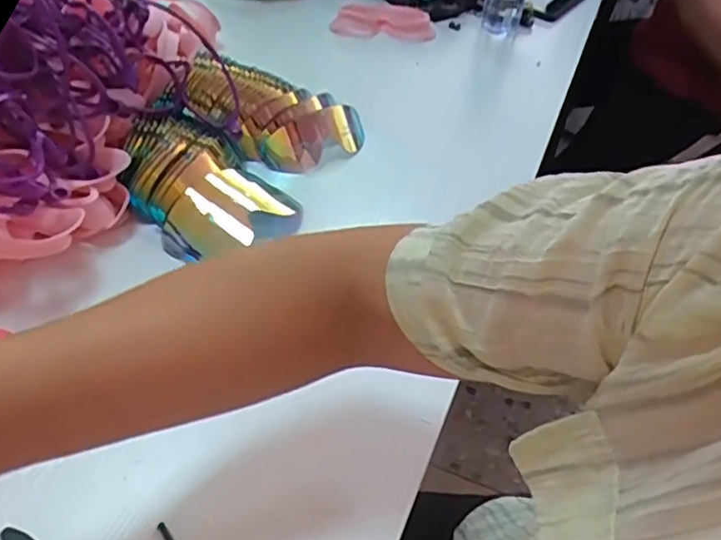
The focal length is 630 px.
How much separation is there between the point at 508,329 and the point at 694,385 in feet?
0.253

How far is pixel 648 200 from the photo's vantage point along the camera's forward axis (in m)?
0.243

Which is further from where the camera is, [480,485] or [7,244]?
[480,485]

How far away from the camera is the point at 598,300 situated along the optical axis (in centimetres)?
24.7

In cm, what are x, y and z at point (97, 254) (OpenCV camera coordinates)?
(-22.4, -1.3, 54.0)

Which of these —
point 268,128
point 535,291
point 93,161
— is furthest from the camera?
point 268,128

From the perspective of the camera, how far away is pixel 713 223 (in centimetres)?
21.9

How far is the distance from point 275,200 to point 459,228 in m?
0.321

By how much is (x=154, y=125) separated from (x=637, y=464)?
0.502 metres

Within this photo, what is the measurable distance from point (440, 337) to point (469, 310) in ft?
0.065

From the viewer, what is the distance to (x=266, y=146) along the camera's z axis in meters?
0.681

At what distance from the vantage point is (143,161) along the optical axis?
587mm

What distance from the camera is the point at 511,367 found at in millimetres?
287

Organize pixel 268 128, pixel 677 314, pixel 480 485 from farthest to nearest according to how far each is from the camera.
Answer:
pixel 480 485
pixel 268 128
pixel 677 314

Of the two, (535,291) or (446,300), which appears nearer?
(535,291)

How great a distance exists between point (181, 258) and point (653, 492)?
41.3 centimetres

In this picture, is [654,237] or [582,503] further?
[582,503]

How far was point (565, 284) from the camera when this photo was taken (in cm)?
25.9

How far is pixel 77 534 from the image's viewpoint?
396 millimetres

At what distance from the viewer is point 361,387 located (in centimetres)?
45.2

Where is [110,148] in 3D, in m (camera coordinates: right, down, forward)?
(-0.220, -0.107, 0.556)

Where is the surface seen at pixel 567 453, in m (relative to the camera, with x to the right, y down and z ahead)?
(0.094, 0.083, 0.286)

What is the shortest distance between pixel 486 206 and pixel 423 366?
0.097 meters
